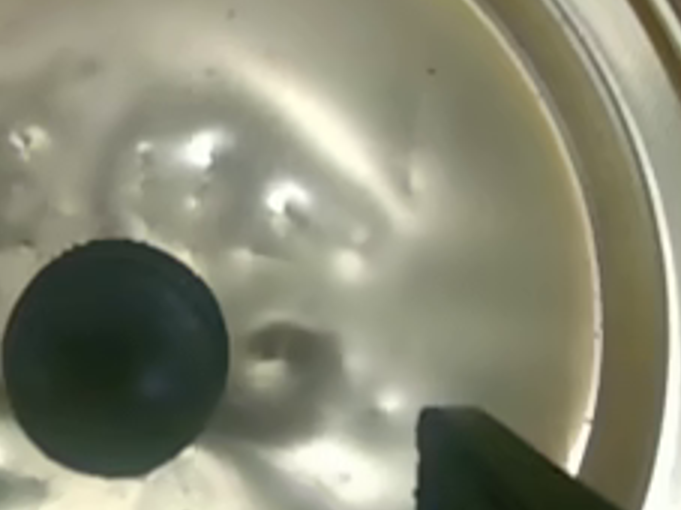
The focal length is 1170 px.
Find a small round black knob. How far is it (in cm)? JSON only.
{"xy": [115, 349], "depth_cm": 12.5}
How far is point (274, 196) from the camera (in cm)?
15.2
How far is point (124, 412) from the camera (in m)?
0.12
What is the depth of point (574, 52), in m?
0.16
